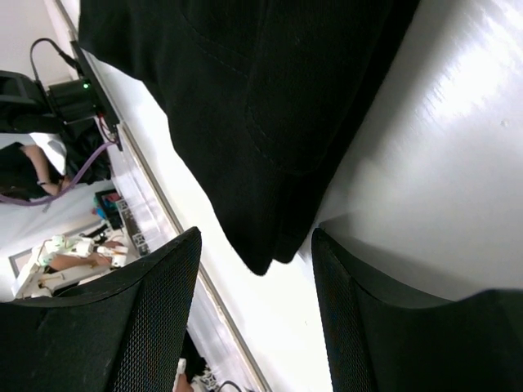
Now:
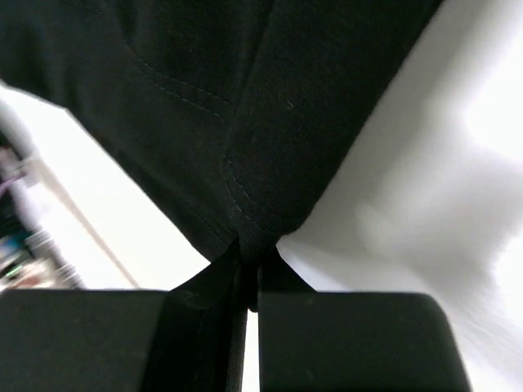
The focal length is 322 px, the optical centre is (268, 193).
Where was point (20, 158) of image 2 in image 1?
[114, 123]
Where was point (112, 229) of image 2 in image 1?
[179, 195]
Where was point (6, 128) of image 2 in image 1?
[107, 95]
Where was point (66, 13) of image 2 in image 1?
out of view
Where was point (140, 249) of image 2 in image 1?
[202, 216]
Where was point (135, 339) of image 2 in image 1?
on the gripper
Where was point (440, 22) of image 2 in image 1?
out of view
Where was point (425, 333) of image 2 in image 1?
on the gripper
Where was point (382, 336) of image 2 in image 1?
on the gripper
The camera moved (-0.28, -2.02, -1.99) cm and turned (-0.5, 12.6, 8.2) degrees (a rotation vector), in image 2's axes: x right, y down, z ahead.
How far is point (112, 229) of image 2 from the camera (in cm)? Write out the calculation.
Same point in image 1: (179, 195)
Lens distortion: small
Without the rotation = (179, 195) rotated by (0.5, -12.6, -8.2) degrees = (98, 211)
Parallax in y = 211 - 229 = -18 px
Pixels from centre = 211 - 193 = 18 px
Depth = (focal length × move down - pixels from centre × move ahead) / parallax = (322 × (-2.02) - 18 × (-1.99)) / (-18) = (-650.44 - (-35.82)) / (-18) = -614.62 / (-18) = 34.1 cm
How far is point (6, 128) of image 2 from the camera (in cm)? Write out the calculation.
Same point in image 1: (107, 95)
Lens distortion: small
Without the rotation = (107, 95) rotated by (0.5, -12.6, -8.2) degrees = (-10, 110)
Parallax in y = 110 - 128 = -18 px
Pixels from centre = 110 - 193 = -83 px
Depth = (focal length × move down - pixels from centre × move ahead) / parallax = (322 × (-2.02) - (-83) × (-1.99)) / (-18) = (-650.44 - 165.17) / (-18) = -815.61 / (-18) = 45.3 cm
